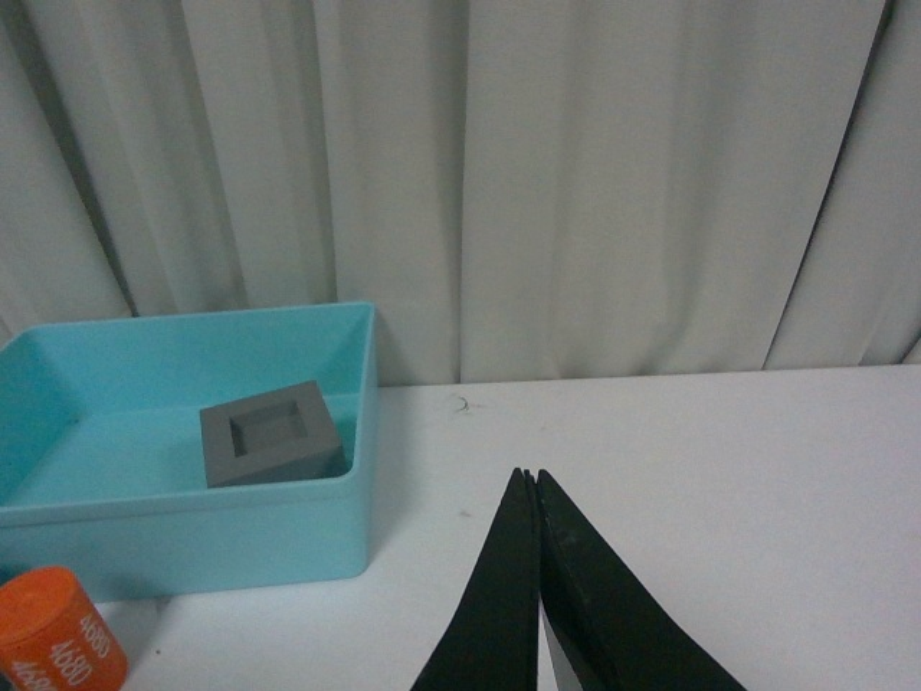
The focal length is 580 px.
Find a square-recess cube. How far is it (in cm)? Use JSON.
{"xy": [277, 435], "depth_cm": 42.2}
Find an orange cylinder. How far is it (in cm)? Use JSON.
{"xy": [59, 647], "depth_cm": 29.7}
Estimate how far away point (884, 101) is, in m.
0.439
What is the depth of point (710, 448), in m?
0.507
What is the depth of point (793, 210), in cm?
48.5
